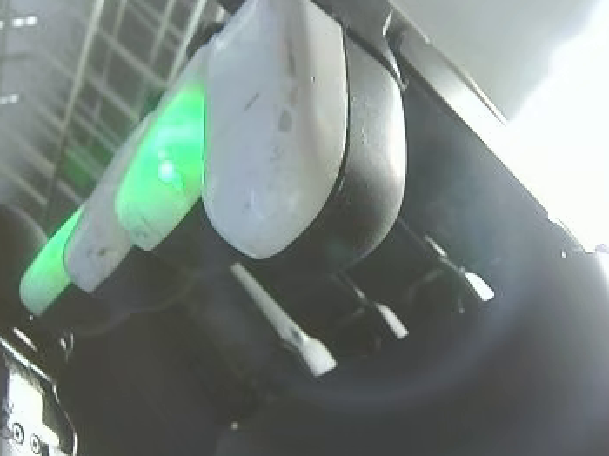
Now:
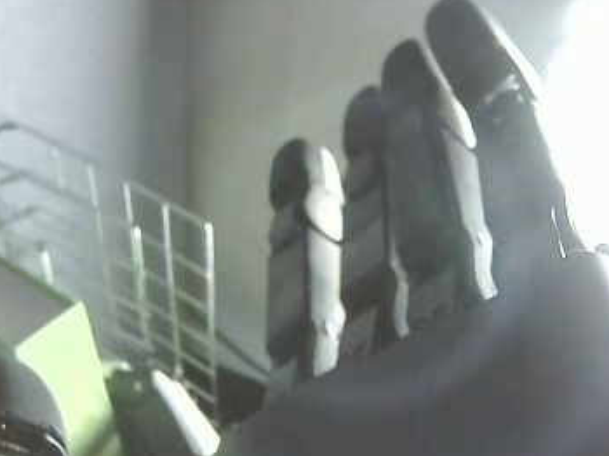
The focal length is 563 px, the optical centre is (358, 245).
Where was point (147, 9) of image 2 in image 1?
out of view
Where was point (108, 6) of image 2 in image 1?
out of view
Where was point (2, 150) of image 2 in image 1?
out of view
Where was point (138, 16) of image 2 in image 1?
out of view
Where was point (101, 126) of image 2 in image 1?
out of view
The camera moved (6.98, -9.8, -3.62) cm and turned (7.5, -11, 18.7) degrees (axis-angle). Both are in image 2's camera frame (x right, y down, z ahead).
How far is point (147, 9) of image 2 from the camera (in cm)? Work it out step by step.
Same point in image 1: out of view, so can't triangulate
Estimated depth: about 39.3 cm
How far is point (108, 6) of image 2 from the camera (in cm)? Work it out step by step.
Same point in image 1: out of view, so can't triangulate
Estimated depth: about 36.2 cm
